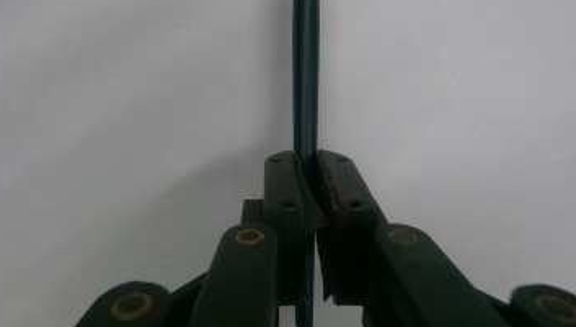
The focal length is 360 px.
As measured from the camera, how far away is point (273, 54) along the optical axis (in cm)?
11.8

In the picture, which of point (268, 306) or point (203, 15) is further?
point (203, 15)

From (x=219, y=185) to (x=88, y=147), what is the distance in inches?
1.69

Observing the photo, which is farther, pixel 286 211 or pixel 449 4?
pixel 449 4

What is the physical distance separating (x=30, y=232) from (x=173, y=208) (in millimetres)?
45

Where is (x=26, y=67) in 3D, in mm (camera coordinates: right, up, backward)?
(-82, 30, -106)

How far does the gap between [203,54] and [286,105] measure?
0.032 m

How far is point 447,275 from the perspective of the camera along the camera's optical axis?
0.203ft

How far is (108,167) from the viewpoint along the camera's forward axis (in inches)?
4.33

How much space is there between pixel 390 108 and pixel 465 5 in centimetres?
4.6

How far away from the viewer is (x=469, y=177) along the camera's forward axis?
0.421ft

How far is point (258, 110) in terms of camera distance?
0.117m

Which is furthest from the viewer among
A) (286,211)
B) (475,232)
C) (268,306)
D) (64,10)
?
(475,232)

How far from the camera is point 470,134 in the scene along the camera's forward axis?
0.128m

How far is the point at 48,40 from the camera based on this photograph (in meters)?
0.107

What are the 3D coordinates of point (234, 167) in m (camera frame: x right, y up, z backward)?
(-0.018, -0.001, -0.116)

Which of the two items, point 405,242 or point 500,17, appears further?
point 500,17

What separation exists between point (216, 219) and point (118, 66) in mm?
58

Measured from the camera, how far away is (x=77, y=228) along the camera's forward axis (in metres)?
0.109

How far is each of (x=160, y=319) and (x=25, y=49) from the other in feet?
0.332

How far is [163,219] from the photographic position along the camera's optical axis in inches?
4.44

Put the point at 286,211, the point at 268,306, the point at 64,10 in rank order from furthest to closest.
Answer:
1. the point at 64,10
2. the point at 286,211
3. the point at 268,306

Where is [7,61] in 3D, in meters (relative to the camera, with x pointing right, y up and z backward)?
(-0.087, 0.032, -0.105)
